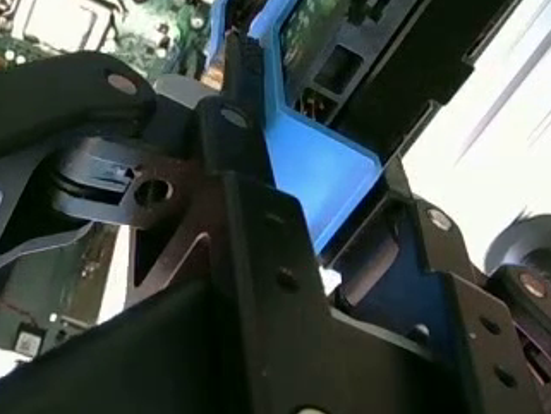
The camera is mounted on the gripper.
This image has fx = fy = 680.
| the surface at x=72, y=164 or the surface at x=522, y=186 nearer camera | The surface at x=72, y=164. |
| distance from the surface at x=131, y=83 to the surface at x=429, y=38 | 5.9 centimetres. |
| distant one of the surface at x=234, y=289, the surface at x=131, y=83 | The surface at x=131, y=83. |
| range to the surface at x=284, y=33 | 15.8 centimetres. |
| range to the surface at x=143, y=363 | 7.2 centimetres. |
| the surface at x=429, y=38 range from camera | 13.0 centimetres. |
